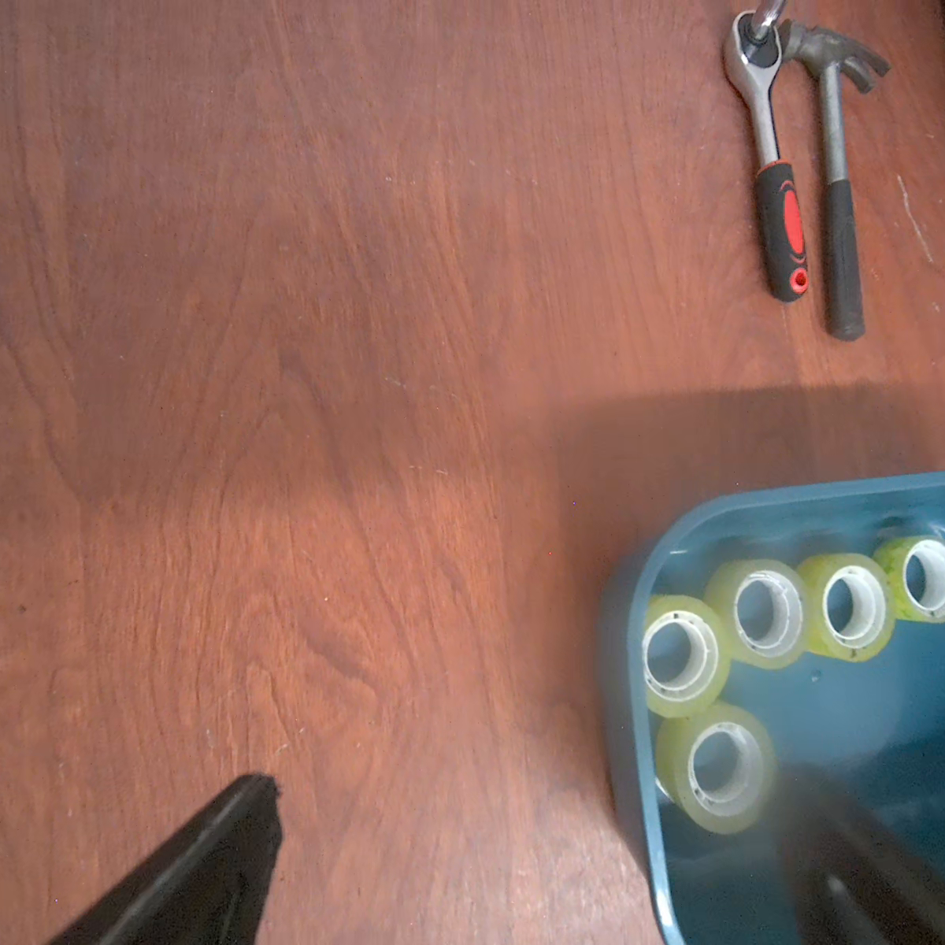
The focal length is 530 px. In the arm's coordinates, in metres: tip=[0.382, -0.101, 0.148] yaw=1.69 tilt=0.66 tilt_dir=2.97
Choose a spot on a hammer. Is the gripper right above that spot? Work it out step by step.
Hammer: at (834, 57)
Where the gripper would land: (464, 662)
Offset right in the image ≈ 0.199 m
Offset up in the image ≈ 0.301 m
Image right, in the arm's axes = (cos(yaw), sin(yaw)) = (cos(1.69), sin(1.69)) = (-0.119, 0.993)
Image up, in the arm's axes = (-sin(yaw), cos(yaw)) = (-0.993, -0.119)
Move = offset right × image right + offset up × image up = 0.199 × (-0.119, 0.993) + 0.301 × (-0.993, -0.119) = (-0.323, 0.162) m
Target = tip + move = (0.382, -0.101) + (-0.323, 0.162) = (0.059, 0.061) m
Length of the move = √((-0.323)² + 0.162²) = 0.361 m
Lined up (within 0.02 m)? 0.361 ≥ 0.02, so no
